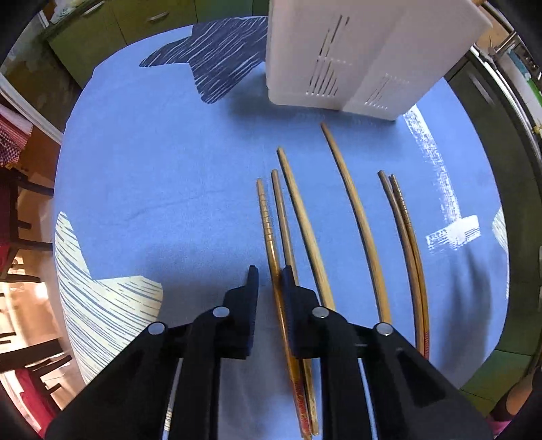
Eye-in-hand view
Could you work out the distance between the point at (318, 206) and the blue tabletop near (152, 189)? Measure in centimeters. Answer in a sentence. Between the point at (318, 206) and the blue tabletop near (152, 189), the distance is 12.4 cm.
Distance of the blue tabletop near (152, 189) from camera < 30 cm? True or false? True
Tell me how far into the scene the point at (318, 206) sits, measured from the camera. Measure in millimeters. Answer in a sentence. Looking through the camera, the point at (318, 206) is about 146 mm away.
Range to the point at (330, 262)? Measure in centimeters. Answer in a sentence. Relative to the camera, the point at (330, 262) sits at a depth of 13.9 cm.
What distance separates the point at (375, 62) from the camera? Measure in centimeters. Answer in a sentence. From the viewpoint of this photo, the point at (375, 62) is 9.8 cm away.
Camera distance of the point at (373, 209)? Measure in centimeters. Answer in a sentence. From where the picture was taken, the point at (373, 209) is about 14.9 cm away.
